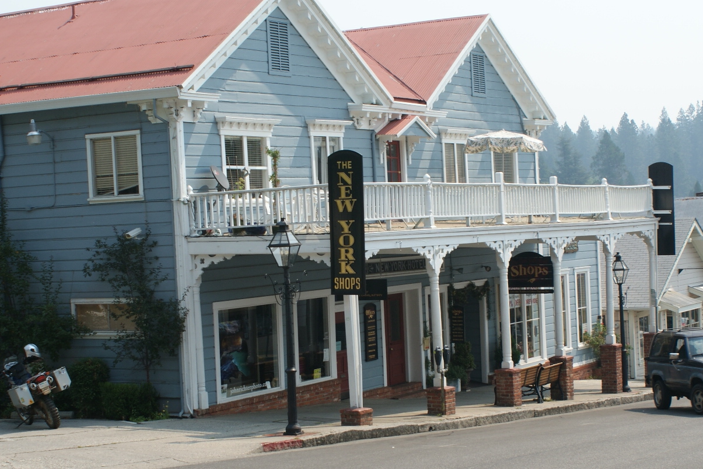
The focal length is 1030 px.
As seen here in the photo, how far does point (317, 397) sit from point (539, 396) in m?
5.24

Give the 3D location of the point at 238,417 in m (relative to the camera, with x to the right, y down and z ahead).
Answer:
(-2.17, 3.51, 19.65)

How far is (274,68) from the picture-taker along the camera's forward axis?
21.7 m

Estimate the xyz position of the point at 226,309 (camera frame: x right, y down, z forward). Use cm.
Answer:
(-249, 150, 2042)

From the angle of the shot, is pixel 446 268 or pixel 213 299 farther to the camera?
pixel 446 268

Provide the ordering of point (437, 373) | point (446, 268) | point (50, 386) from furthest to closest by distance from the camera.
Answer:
point (446, 268) > point (437, 373) > point (50, 386)

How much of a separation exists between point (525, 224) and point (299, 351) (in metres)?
5.83

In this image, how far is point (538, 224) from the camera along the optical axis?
23.5m

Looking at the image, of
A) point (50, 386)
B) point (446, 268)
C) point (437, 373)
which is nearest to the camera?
point (50, 386)

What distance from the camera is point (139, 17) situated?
75.6 feet

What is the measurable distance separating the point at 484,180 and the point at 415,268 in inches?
226

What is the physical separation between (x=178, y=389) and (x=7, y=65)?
828 cm

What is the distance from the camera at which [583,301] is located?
32.6m

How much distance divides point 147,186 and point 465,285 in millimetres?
11199

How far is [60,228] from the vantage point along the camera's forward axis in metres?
20.4

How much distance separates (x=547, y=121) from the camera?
31105 millimetres

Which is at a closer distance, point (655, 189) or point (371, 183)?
point (371, 183)

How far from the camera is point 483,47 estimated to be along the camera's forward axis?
94.6 feet

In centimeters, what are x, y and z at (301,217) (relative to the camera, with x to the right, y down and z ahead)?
(-90, -30, 1853)

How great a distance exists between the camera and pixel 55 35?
23.6 metres

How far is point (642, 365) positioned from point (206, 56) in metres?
22.1

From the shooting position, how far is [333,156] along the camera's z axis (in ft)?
57.9

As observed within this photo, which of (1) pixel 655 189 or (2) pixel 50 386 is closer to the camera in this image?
(2) pixel 50 386
